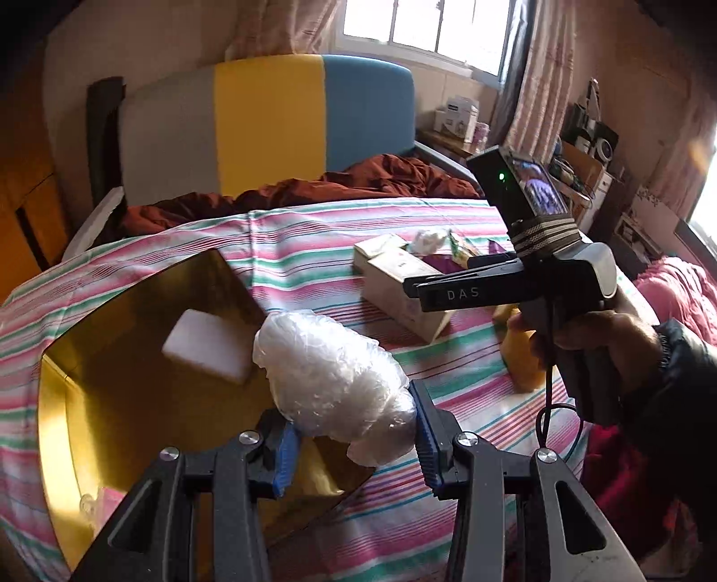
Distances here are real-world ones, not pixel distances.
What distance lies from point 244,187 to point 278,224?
571 mm

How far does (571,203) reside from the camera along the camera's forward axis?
1.459m

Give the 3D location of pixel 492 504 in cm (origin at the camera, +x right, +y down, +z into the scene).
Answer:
(3.2, 4.5, 4.7)

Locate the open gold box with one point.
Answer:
(58, 403)

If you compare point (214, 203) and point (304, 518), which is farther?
point (214, 203)

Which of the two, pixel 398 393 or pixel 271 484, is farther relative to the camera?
pixel 398 393

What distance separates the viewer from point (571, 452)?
0.630 ft

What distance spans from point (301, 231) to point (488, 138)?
1.618m

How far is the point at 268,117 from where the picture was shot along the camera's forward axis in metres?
0.703

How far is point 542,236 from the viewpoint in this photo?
125 millimetres

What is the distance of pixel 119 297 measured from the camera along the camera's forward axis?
0.218m

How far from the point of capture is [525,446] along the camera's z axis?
0.202m

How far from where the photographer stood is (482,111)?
1.190 meters

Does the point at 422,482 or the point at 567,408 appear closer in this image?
the point at 422,482

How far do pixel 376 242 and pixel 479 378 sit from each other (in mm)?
205

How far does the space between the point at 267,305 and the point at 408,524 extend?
0.244 metres

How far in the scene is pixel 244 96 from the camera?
629 millimetres

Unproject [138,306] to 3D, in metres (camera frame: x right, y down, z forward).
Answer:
(-0.248, -0.008, 0.242)
